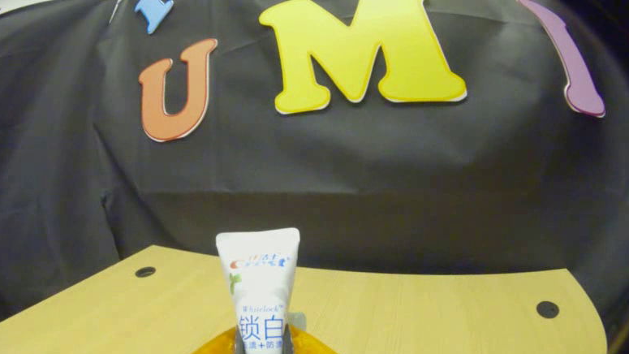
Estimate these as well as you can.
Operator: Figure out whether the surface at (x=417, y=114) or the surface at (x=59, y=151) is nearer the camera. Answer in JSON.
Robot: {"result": "surface at (x=417, y=114)"}
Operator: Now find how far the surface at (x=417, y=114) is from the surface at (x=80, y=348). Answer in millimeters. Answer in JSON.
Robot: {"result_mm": 770}
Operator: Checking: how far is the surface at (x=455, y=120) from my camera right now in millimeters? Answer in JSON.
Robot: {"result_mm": 420}
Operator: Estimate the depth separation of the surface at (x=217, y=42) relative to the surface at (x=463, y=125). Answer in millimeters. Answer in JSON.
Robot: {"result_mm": 156}
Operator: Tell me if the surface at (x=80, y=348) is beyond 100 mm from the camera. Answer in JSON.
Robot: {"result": true}
